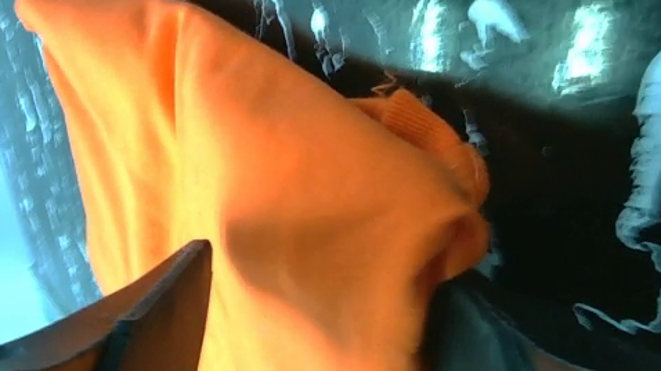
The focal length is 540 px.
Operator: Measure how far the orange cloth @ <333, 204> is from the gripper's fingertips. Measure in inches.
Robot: ~0.9 in.
